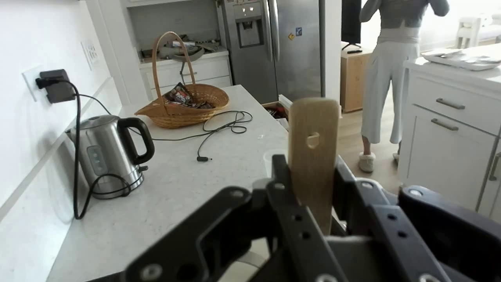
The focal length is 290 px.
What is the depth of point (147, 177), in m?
0.81
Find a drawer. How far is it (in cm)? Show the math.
Location: (474, 109)
Opposite edges: (450, 117), (460, 89)
Size in pixels = √((460 - 450)² + (117 - 89)²) = 30 px
Actual size ≈ 15.0 cm
Depth = focal length · actual size / size in pixels = 290 · 15.0 / 30 = 145.0 cm
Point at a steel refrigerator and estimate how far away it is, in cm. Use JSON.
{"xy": [272, 26], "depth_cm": 258.1}
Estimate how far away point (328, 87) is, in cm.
302.2
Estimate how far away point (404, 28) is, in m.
1.83
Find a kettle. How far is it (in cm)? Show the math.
Location: (108, 156)
Opposite edges: (109, 115), (125, 195)
Size in pixels = √((125 - 109)² + (195 - 115)²) = 82 px
Actual size ≈ 20.6 cm
Depth = focal length · actual size / size in pixels = 290 · 20.6 / 82 = 72.9 cm
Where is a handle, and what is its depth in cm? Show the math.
Location: (127, 122)
Opposite edges: (128, 117), (145, 162)
Size in pixels = √((145 - 128)² + (162 - 117)²) = 48 px
Actual size ≈ 12.3 cm
Depth = focal length · actual size / size in pixels = 290 · 12.3 / 48 = 74.3 cm
